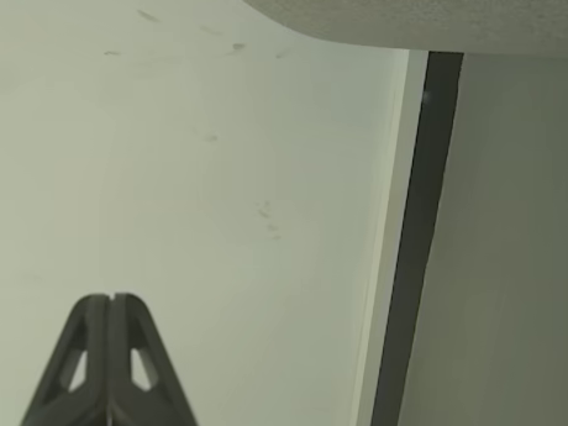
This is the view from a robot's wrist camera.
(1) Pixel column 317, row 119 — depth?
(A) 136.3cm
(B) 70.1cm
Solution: B
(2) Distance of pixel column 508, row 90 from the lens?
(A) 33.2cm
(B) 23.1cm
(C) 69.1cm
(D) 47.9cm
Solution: C
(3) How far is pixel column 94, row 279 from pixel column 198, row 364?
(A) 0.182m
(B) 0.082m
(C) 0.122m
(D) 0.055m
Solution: A
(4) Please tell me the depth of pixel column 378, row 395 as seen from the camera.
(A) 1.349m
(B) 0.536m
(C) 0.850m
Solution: C
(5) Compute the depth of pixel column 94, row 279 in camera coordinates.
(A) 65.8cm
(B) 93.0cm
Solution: A
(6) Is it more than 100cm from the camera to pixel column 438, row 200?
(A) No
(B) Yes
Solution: A
